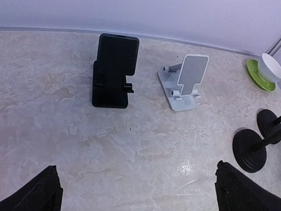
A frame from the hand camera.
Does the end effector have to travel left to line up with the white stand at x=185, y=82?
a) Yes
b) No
b
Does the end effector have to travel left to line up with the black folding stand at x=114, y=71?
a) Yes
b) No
a
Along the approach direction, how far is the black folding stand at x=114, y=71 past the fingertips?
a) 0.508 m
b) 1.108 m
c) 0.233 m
c
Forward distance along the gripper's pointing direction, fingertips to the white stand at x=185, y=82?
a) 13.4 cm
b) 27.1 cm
b
